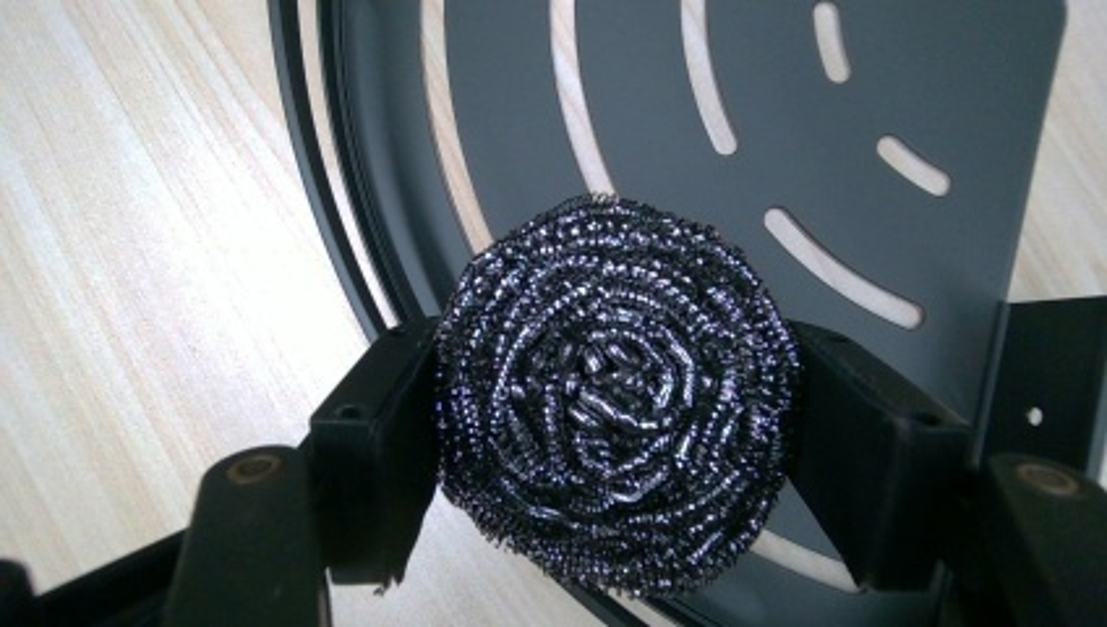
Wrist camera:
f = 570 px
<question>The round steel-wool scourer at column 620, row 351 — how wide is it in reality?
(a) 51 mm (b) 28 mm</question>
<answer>(a)</answer>
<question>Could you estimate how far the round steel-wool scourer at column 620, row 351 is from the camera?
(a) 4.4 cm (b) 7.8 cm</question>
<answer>(b)</answer>
